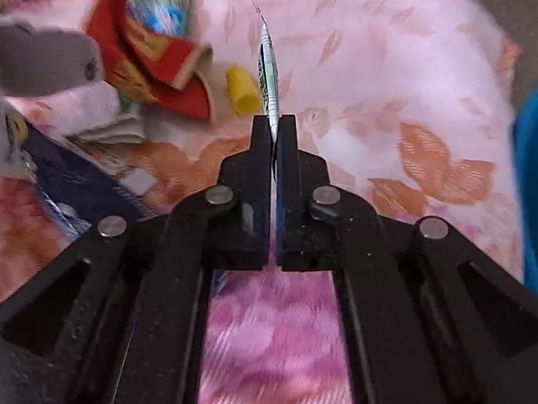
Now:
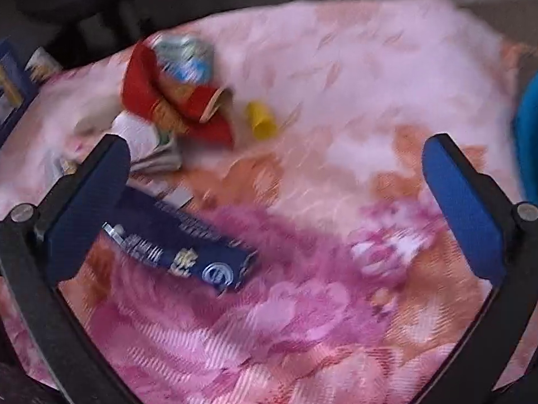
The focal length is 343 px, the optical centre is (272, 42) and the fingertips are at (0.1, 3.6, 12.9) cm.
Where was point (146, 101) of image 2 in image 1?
[109, 54]
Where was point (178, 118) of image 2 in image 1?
[146, 80]
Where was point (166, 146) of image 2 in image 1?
[129, 113]
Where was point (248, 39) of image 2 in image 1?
out of view
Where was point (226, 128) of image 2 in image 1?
[202, 97]
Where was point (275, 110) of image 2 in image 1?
[260, 80]
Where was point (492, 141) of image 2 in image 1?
[502, 159]
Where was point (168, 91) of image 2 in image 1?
[136, 44]
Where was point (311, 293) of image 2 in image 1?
[294, 320]
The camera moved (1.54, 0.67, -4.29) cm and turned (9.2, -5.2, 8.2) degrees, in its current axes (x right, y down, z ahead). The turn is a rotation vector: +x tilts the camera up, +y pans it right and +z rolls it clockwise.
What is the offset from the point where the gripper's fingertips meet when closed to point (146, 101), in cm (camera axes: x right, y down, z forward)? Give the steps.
Match in image 1: (109, 54)
Lens distortion: large, but it mostly cancels out here
Without the rotation = (109, 54) rotated by (-9.2, 5.2, -8.2) degrees = (150, 129)
Disparity in y = 129 - 101 = 28 px
Pixels from centre = 129 - 42 = 87 px
Depth = (focal length · move down - pixels from centre · move ahead) / disparity = (343 · 0.67 - 87 · (-4.29)) / 28 = (229.81 - (-373.23)) / 28 = 603.04 / 28 = 21.5 cm
Right of the camera ≈ -8.4 cm
Down from the camera ≈ 3.9 cm
From the fingertips = (right, down, depth) - fingertips = (-8.4, 3.9, 21.5) - (0.1, 3.6, 12.9) = (-8.5, 0.3, 8.6) cm
Between the fingers? no
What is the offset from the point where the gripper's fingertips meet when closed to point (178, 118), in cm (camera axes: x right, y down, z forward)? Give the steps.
Match in image 1: (146, 80)
Lens distortion: small
Without the rotation = (146, 80) rotated by (-9.2, 5.2, -8.2) degrees = (187, 151)
Disparity in y = 151 - 118 = 33 px
Pixels from centre = 151 - 42 = 109 px
Depth = (focal length · move down - pixels from centre · move ahead) / disparity = (343 · 0.67 - 109 · (-4.29)) / 33 = (229.81 - (-467.61)) / 33 = 697.42 / 33 = 21.1 cm
Right of the camera ≈ -6.1 cm
Down from the camera ≈ 4.9 cm
From the fingertips = (right, down, depth) - fingertips = (-6.1, 4.9, 21.1) - (0.1, 3.6, 12.9) = (-6.2, 1.3, 8.2) cm
Between the fingers? no
